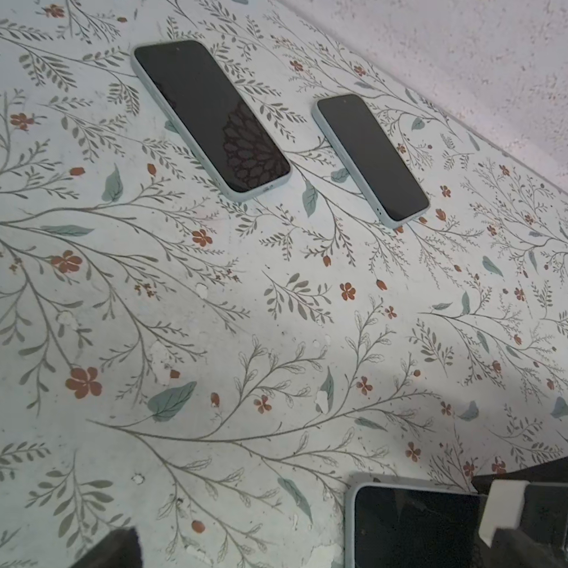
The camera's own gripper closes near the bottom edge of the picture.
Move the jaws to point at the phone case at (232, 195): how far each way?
left by 2.5 inches, up by 1.7 inches
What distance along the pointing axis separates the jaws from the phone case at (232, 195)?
around 10.4 inches
